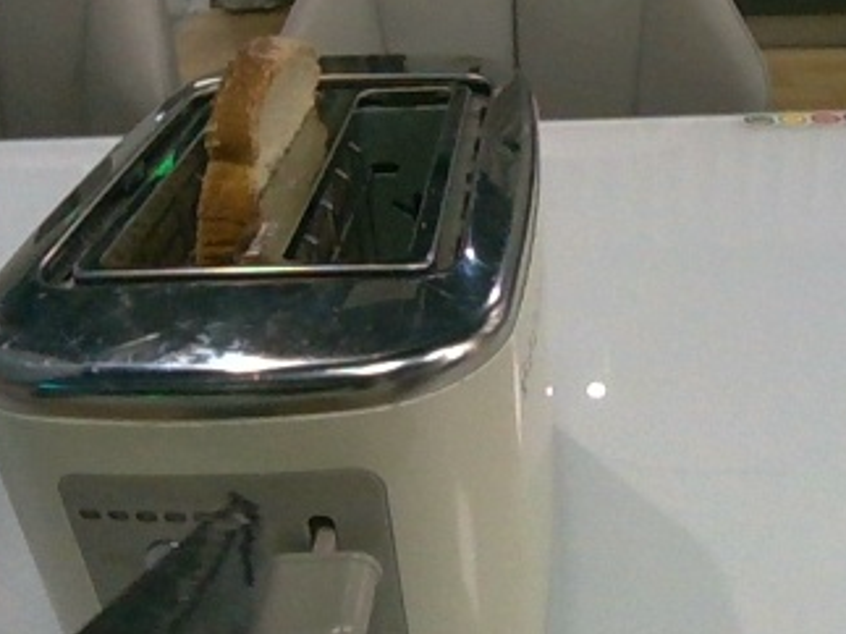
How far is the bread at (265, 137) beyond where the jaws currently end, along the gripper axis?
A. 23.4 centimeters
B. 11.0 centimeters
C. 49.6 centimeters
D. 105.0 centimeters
A
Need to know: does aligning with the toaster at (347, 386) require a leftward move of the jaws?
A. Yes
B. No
A
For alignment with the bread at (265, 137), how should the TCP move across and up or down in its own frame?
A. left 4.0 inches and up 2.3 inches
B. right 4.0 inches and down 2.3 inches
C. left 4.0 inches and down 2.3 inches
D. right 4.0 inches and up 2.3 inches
C
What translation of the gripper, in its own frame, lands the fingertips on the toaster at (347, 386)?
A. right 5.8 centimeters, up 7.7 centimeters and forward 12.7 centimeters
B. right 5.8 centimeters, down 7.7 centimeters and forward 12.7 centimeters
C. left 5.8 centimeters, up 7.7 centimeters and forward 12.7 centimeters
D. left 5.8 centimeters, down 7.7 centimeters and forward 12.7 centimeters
D
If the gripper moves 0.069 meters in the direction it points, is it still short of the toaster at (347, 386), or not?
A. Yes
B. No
A
